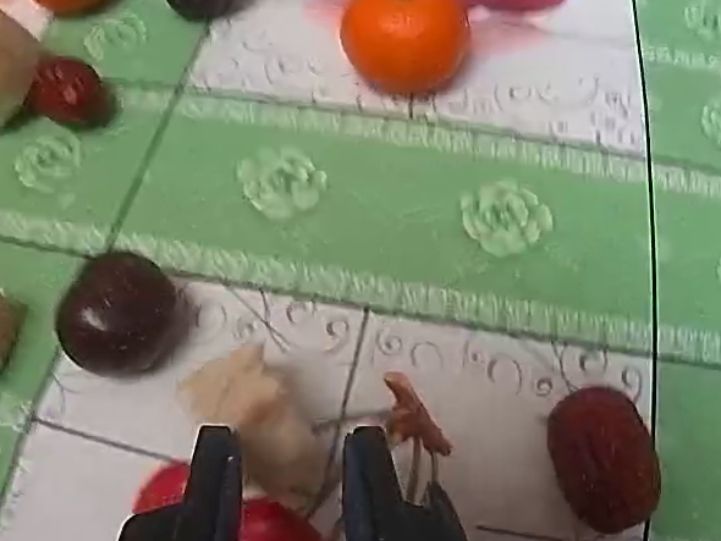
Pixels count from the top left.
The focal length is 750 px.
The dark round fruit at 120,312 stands 20mm high.
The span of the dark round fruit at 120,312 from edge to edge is 25mm.
